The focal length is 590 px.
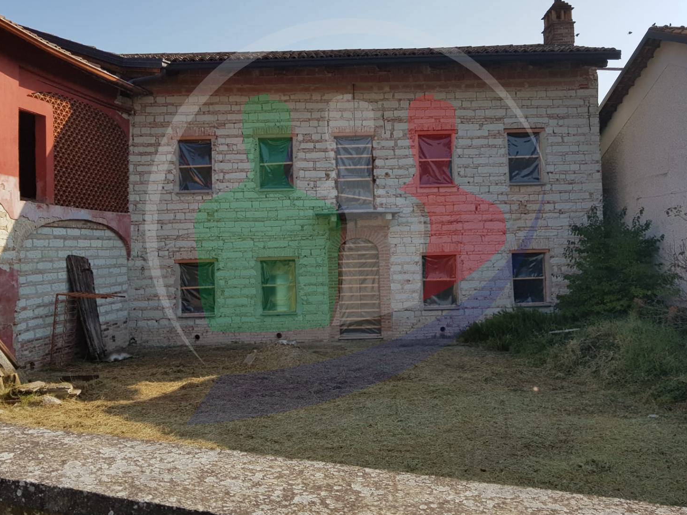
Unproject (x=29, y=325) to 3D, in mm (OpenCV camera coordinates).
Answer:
(-5354, 1169, 10135)

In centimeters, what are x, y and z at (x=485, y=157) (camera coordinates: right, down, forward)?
(330, -233, 1363)

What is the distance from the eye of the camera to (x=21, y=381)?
29.4ft

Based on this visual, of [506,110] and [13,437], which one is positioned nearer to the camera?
[13,437]

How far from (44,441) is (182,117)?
12.4 metres

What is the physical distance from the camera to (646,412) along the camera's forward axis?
6916mm

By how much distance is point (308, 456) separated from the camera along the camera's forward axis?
552 centimetres

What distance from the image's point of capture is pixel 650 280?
36.5 ft

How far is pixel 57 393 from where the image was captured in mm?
8263

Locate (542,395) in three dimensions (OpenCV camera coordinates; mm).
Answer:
(2704, 1873, 7947)

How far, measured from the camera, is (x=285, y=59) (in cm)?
1297

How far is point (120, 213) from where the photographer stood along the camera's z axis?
1303 cm

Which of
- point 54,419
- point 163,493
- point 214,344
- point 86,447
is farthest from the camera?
point 214,344

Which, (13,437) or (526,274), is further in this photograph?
(526,274)

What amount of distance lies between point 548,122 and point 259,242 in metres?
7.29

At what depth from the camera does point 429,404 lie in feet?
25.0

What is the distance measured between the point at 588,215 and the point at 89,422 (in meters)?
11.1

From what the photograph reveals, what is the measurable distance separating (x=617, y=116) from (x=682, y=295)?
5.92 meters

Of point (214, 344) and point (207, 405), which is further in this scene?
point (214, 344)

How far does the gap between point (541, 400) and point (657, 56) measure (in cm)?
813

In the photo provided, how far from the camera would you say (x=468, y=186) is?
13596 millimetres

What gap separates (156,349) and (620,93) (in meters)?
12.1

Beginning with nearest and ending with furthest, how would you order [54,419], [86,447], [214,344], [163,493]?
[163,493] → [86,447] → [54,419] → [214,344]
